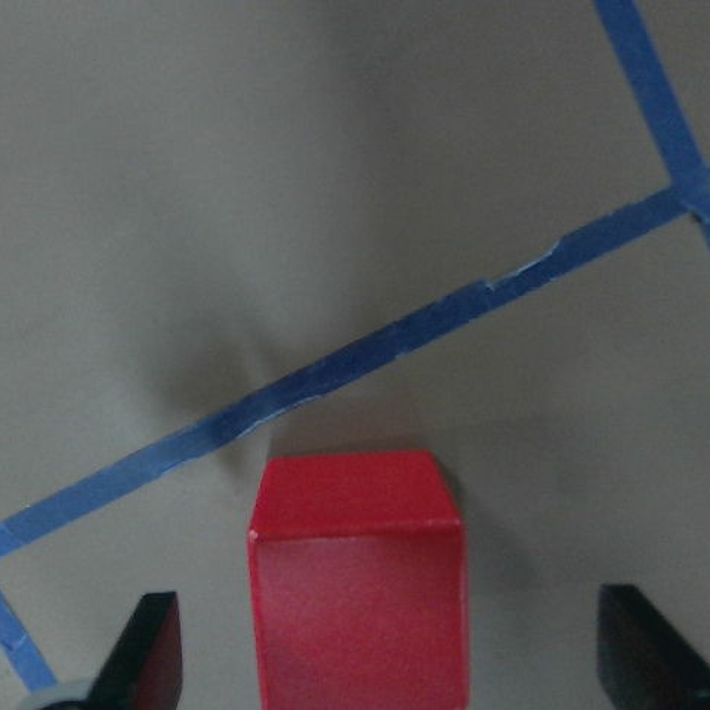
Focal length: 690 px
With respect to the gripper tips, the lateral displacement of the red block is 0.006 m left.
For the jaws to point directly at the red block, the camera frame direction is up.
